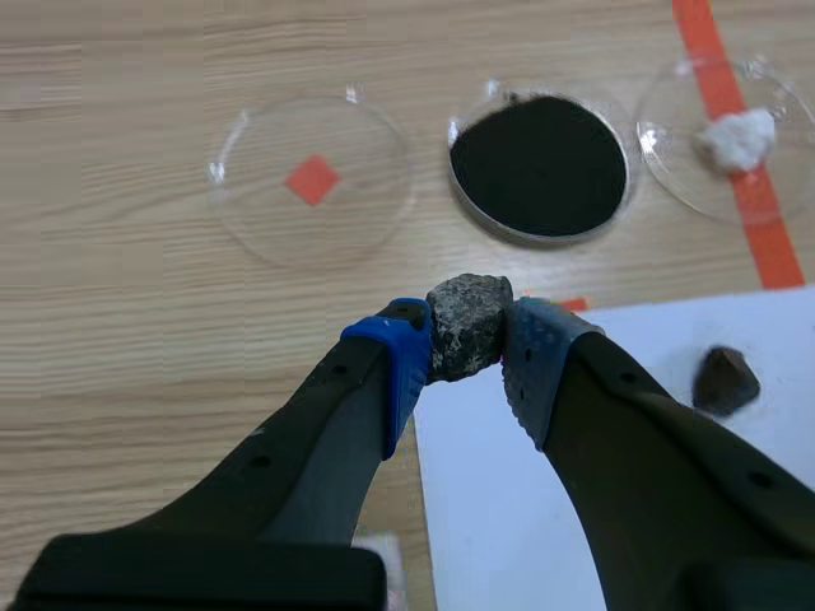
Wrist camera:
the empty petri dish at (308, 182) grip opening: 3.5 inches
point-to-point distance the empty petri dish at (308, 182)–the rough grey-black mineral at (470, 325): 4.8 inches
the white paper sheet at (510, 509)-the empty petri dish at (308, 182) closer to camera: the white paper sheet
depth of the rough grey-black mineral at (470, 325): 5.5 inches
